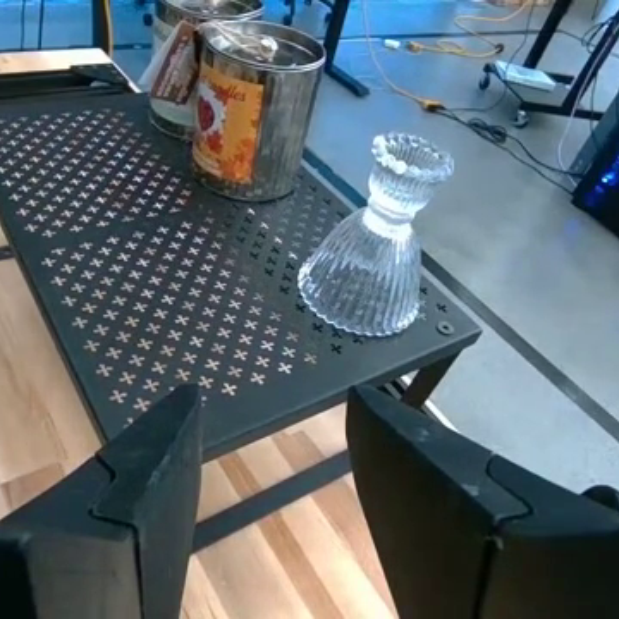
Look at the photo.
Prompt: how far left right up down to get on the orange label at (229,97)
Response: 1.2cm left / 5.7cm up

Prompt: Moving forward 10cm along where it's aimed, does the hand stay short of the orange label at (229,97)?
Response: yep

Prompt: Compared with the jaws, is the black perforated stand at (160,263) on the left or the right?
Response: left

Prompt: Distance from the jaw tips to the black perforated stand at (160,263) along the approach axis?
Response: 20.2cm

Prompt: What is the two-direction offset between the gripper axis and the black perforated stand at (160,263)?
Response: 5.0cm left / 2.9cm down

